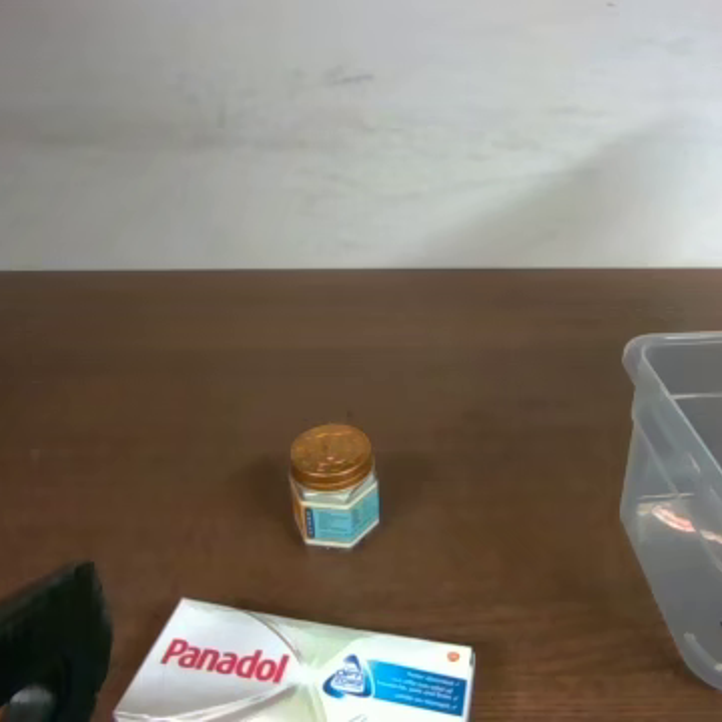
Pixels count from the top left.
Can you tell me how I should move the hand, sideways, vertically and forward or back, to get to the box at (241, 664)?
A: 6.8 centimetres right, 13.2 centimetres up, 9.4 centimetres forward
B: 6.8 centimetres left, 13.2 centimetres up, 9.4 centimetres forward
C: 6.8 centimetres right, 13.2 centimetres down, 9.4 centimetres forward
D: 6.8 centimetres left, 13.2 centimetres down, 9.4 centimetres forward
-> D: 6.8 centimetres left, 13.2 centimetres down, 9.4 centimetres forward
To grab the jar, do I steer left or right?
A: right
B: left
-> B: left
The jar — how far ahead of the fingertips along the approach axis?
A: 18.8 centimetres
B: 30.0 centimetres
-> A: 18.8 centimetres
